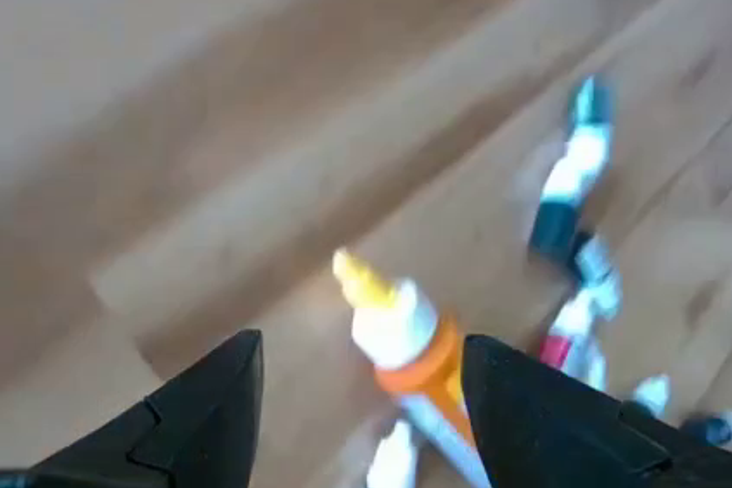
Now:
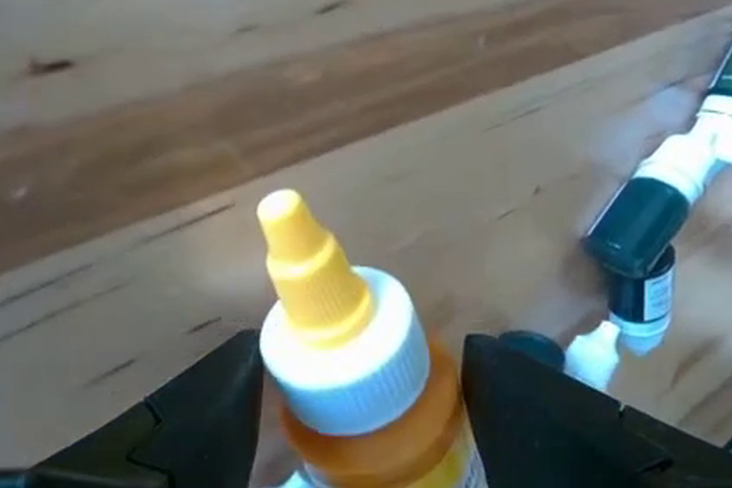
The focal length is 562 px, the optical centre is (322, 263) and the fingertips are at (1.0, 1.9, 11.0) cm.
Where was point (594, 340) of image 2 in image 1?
[575, 307]
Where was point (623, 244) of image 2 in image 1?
[544, 243]
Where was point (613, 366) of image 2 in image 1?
[589, 314]
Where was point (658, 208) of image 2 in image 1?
[559, 215]
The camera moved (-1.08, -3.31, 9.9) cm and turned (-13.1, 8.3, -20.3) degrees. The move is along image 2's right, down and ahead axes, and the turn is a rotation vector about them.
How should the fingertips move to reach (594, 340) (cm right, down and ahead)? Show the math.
In image 1: (575, 307)
Lens distortion: small
Corrected for the turn = (575, 307) rotated by (13.1, -8.3, 20.3) degrees = (475, 248)
Disparity in x = 475 - 594 = -119 px
Pixels from centre = 475 - 322 = 153 px
Depth = (focal length * move right - pixels from centre * move ahead) / disparity = (562 * (-1.08) - 153 * 9.9) / (-119) = (-606.96 - 1514.7) / (-119) = -2121.66 / (-119) = 17.8 cm
Right of the camera = (x - centre x) * depth / focal length = (594 - 322) * 17.8 / 562 = 8.6 cm
Down from the camera = (y - centre y) * depth / focal length = (340 - 263) * 17.8 / 562 = 2.4 cm
From the fingertips = (right, down, depth) - fingertips = (8.6, 2.4, 17.8) - (1.0, 1.9, 11.0) = (7.6, 0.5, 6.8) cm
If I closed now, would that point be between the fingertips? no
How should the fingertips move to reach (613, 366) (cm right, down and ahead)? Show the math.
In image 1: (589, 314)
Lens distortion: small
Corrected for the turn = (589, 314) rotated by (13.1, -8.3, 20.3) degrees = (484, 259)
Disparity in x = 484 - 613 = -129 px
Pixels from centre = 484 - 322 = 162 px
Depth = (focal length * move right - pixels from centre * move ahead) / disparity = (562 * (-1.08) - 162 * 9.9) / (-129) = (-606.96 - 1603.8) / (-129) = -2210.76 / (-129) = 17.1 cm
Right of the camera = (x - centre x) * depth / focal length = (613 - 322) * 17.1 / 562 = 8.9 cm
Down from the camera = (y - centre y) * depth / focal length = (366 - 263) * 17.1 / 562 = 3.1 cm
From the fingertips = (right, down, depth) - fingertips = (8.9, 3.1, 17.1) - (1.0, 1.9, 11.0) = (7.9, 1.2, 6.1) cm
If I closed now, would that point be between the fingertips? no
